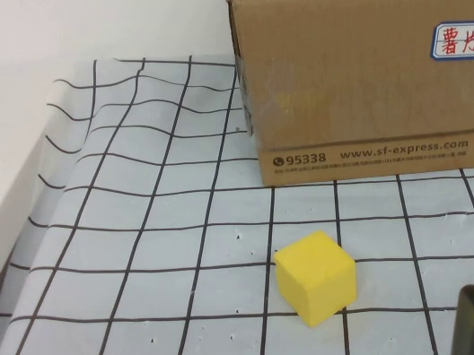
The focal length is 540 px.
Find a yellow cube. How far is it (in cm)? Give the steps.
Pixel: (314, 275)
Endpoints: (295, 242), (338, 310)
Size in the image = √((338 - 295)² + (310 - 242)²) = 80 px
True size ≈ 4.6 cm
Distance from the camera = focal length · true size / size in the image = 540 · 4.6 / 80 = 31.1 cm
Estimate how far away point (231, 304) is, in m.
0.32
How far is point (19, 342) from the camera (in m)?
0.31
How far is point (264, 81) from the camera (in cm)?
34.4
